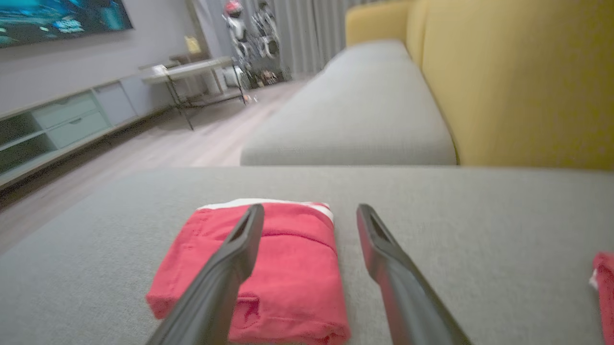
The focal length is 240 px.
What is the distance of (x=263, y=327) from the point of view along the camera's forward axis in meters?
0.152

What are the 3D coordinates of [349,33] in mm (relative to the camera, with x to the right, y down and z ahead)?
(425, -1619, 2401)

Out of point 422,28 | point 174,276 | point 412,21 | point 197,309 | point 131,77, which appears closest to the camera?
point 197,309

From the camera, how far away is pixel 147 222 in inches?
14.24

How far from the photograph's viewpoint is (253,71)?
10.088 ft

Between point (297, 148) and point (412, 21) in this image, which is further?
point (412, 21)

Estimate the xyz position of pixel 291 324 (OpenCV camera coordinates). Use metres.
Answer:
(-0.011, 0.088, 0.156)

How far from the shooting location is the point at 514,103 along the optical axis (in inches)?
15.05

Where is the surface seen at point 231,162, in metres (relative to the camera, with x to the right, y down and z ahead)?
(-0.447, -0.172, 1.394)

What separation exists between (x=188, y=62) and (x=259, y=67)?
88.0 centimetres

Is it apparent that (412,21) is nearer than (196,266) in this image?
No

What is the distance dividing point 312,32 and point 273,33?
1.802ft

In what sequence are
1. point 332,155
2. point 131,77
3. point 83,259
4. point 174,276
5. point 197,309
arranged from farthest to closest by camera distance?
point 131,77, point 332,155, point 83,259, point 174,276, point 197,309

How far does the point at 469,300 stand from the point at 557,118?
1.249 feet

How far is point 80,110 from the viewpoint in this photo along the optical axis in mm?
1707

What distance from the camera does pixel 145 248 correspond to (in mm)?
310

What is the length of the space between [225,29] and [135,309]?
417.5 centimetres

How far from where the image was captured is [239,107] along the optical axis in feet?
8.021

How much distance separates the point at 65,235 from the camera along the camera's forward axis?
378 millimetres

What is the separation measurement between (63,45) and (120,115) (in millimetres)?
678

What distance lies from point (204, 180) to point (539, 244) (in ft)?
1.601

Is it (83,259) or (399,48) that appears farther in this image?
(399,48)

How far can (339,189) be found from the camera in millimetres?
358
